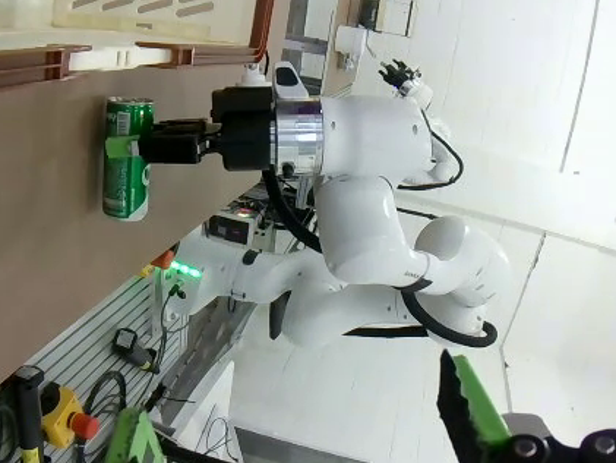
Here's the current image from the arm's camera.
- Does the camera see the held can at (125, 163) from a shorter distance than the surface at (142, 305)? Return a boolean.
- True
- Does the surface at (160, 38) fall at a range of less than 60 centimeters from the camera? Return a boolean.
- True
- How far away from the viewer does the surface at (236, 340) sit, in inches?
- 185.0 inches.
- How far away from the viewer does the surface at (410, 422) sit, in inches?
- 158.2 inches.
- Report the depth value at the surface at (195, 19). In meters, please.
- 0.391 meters.
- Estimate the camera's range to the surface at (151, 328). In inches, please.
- 44.9 inches.
